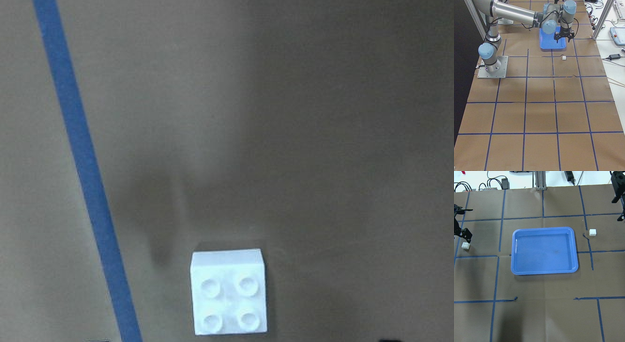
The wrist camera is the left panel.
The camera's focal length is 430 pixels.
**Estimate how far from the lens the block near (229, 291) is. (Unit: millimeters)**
I'd say 186 millimeters.

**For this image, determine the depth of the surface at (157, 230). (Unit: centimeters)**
Around 20.1 centimeters.

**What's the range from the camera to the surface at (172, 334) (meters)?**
Roughly 0.211 meters.

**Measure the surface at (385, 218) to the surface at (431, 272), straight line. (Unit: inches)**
About 1.4 inches.

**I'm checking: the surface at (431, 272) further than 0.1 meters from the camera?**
Yes

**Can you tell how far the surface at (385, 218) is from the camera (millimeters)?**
I'd say 200 millimeters.

